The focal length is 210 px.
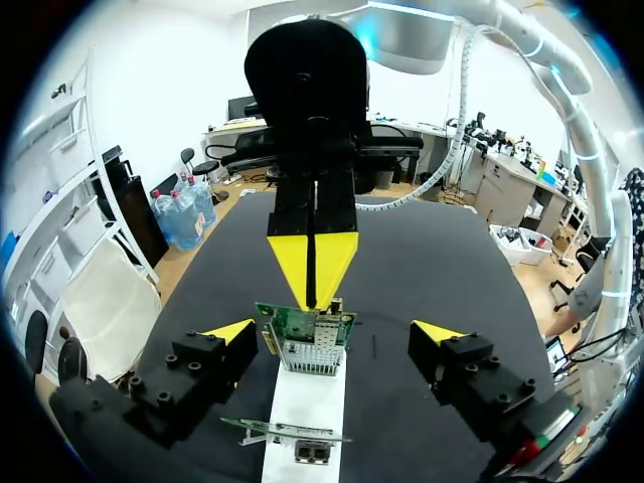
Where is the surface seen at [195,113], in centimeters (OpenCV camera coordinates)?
(-160.9, -157.1, 174.6)

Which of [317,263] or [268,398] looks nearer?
[317,263]

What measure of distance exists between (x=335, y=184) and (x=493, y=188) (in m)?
1.99

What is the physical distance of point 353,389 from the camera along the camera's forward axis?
0.684 feet

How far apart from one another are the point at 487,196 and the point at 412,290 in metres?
1.84

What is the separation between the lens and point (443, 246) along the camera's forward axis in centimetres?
41.1

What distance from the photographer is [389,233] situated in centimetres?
43.5

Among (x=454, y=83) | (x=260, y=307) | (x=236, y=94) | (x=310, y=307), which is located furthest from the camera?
(x=236, y=94)

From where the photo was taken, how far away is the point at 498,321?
264mm

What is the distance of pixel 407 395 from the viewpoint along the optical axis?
0.650 feet

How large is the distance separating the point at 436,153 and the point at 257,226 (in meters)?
2.62

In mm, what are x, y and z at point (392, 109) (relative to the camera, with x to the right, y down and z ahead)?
(758, -1702, 2158)

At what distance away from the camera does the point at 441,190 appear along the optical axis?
7.438 feet

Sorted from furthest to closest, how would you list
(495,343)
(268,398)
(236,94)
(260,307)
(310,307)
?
1. (236,94)
2. (495,343)
3. (268,398)
4. (260,307)
5. (310,307)

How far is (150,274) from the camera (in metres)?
1.13

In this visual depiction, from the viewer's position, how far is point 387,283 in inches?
13.26

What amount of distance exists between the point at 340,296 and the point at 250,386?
7.36 inches

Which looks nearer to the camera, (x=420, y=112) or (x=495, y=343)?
(x=495, y=343)

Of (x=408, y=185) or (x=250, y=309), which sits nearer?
(x=250, y=309)

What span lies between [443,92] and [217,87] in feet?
9.65

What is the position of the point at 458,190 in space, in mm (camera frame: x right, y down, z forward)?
(1522, -668, 2166)

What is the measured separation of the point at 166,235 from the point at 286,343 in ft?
6.23

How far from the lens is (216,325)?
264mm
